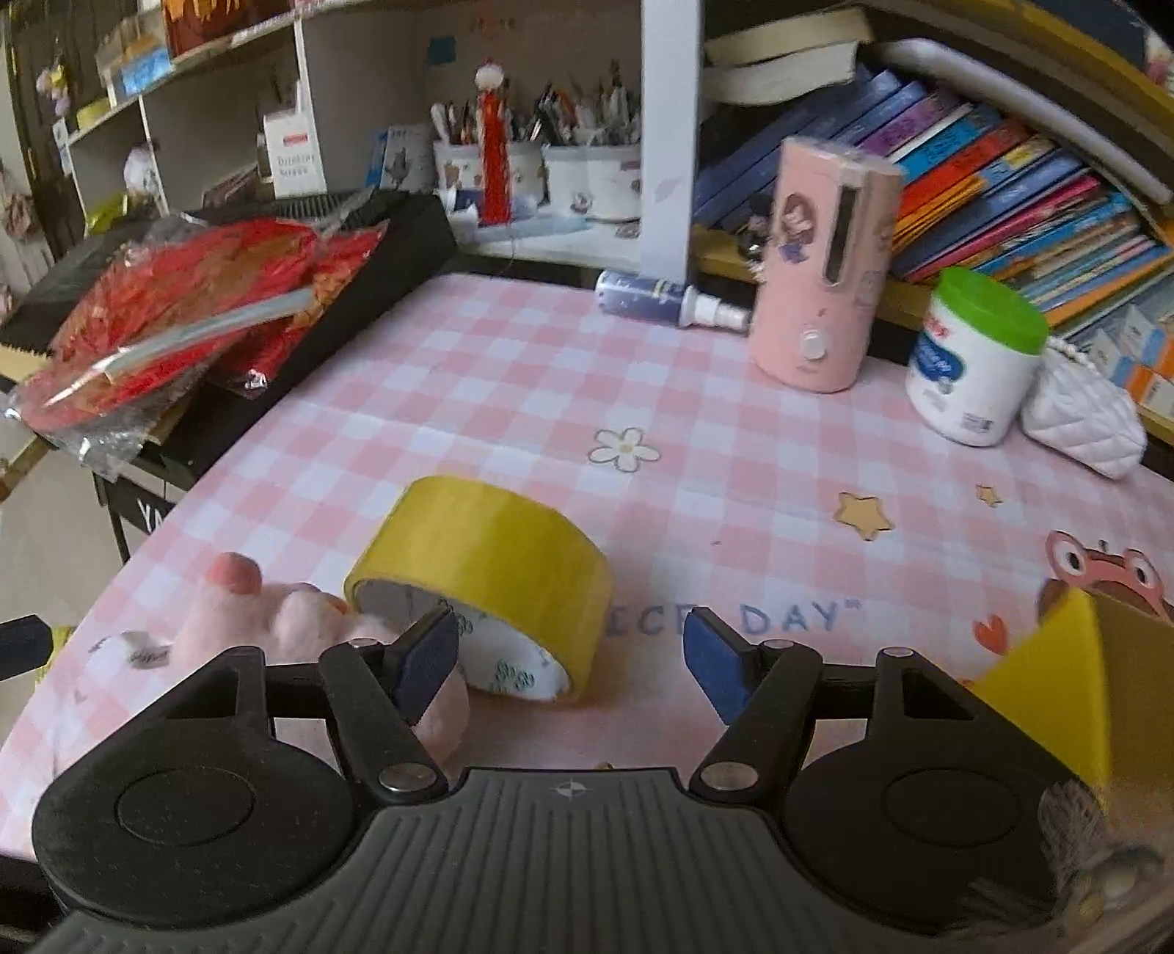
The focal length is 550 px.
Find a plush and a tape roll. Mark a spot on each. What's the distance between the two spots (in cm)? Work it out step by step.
Plush: at (294, 624), depth ~ 15.9 cm
Tape roll: at (485, 566), depth ~ 16.6 cm
Difference in the image plane ~ 6.7 cm
Depth difference = 16.6 - 15.9 = 0.7 cm
Distance = sqrt(difference in the image plane**2 + depth difference**2) = sqrt(6.7**2 + 0.7**2) = 6.7 cm
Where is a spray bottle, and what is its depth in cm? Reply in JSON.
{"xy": [660, 298], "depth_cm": 40.3}
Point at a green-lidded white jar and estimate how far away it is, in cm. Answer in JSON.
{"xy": [968, 360], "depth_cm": 28.2}
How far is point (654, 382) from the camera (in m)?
0.365
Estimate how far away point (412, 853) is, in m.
0.043
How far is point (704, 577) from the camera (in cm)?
25.5
